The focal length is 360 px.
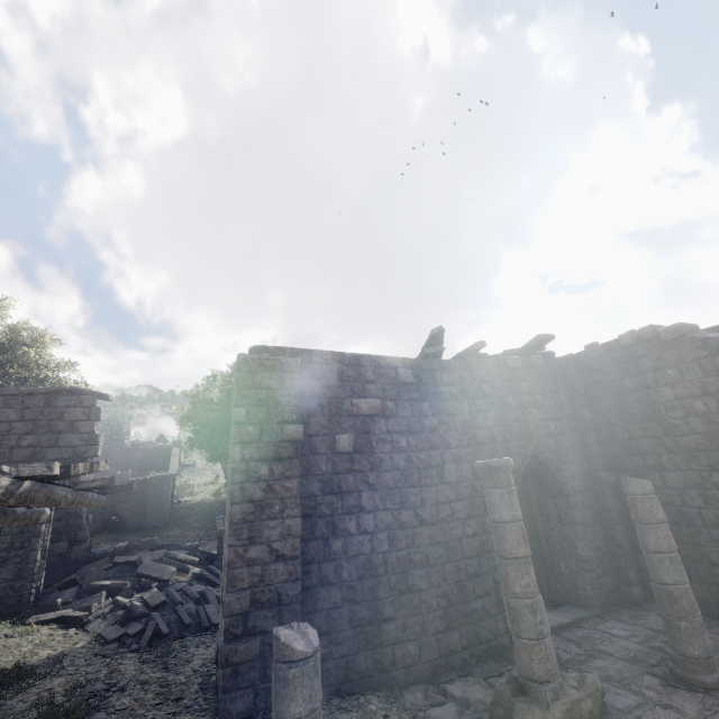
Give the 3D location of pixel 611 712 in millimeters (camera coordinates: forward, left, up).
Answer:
(5695, -3996, -5597)

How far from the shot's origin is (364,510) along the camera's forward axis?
7789 millimetres

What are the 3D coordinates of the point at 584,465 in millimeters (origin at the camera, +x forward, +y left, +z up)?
(10555, -6613, -3117)

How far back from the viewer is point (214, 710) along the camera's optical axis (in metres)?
6.03

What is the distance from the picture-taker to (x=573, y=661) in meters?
7.22

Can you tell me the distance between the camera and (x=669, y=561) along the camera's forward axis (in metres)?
6.56

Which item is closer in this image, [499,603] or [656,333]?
[499,603]

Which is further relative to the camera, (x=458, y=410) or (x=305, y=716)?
(x=458, y=410)

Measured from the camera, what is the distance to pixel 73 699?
244 inches

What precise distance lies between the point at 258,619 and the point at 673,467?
1009 centimetres

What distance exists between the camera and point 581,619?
348 inches

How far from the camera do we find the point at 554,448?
34.1ft

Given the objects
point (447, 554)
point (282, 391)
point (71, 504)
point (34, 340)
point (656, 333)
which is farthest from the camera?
point (34, 340)

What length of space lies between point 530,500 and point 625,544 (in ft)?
7.95

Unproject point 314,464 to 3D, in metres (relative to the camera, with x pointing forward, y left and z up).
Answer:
(7.69, 0.97, -2.25)

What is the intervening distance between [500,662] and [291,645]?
575 cm

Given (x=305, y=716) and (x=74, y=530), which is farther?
(x=74, y=530)

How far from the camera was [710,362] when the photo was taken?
8.34 metres

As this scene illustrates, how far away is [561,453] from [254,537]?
8.67 m

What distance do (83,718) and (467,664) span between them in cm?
694

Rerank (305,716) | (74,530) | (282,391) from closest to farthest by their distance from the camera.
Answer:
1. (305,716)
2. (282,391)
3. (74,530)

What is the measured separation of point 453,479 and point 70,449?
1197 centimetres

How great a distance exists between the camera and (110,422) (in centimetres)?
6319
